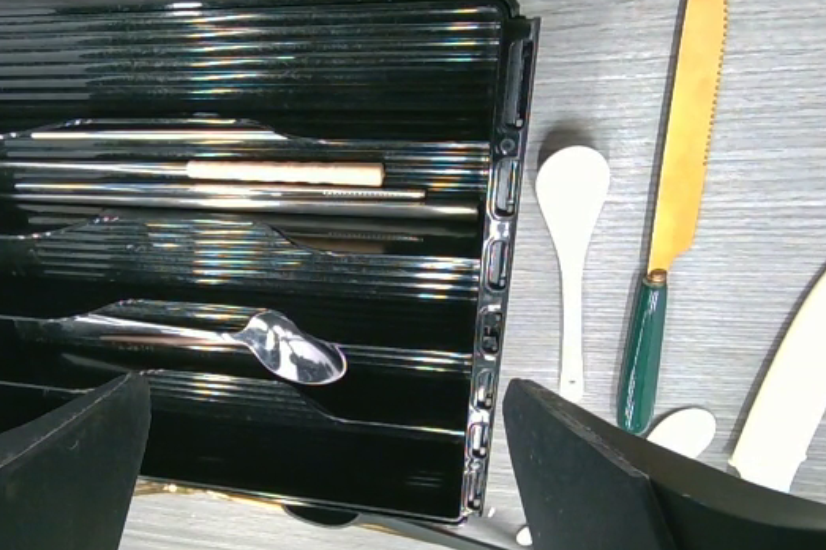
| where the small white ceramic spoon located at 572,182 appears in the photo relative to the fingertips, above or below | above |
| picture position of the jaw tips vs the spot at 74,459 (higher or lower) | higher |
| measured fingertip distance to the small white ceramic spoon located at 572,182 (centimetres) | 13 |
